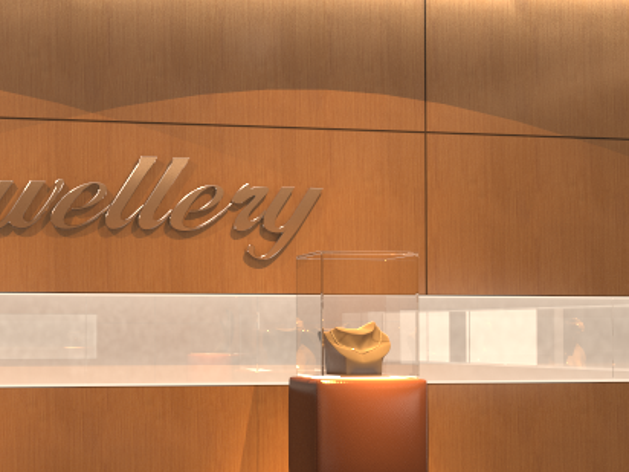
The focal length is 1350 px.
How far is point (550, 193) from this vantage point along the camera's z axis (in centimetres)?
639

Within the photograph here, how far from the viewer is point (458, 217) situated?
6.26 meters

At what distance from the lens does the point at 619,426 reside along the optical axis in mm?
6398

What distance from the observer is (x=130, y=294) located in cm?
585

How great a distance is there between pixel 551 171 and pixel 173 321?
192 centimetres

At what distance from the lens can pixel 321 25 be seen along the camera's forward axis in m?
6.15

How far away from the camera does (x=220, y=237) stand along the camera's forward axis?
597 centimetres

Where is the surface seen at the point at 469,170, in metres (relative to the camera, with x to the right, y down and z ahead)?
(0.71, -0.30, 6.29)

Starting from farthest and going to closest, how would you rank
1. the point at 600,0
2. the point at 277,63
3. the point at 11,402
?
the point at 600,0 → the point at 277,63 → the point at 11,402

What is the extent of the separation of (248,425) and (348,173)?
122 cm

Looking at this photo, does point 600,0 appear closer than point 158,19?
No

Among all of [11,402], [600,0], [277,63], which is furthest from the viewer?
[600,0]

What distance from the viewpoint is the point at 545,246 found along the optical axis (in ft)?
20.9

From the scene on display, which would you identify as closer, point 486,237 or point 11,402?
point 11,402

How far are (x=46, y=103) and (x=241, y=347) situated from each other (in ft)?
4.46

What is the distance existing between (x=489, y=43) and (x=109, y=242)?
200cm

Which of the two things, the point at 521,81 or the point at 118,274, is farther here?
the point at 521,81

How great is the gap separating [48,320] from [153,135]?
927 millimetres

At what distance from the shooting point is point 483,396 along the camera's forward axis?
20.4 ft

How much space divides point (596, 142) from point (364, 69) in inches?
46.5

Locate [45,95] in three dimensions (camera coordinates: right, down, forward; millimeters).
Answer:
(-1161, -604, 5811)

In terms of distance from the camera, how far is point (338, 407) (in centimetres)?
521

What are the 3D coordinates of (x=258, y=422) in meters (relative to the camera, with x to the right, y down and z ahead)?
(-0.25, 0.82, 5.95)
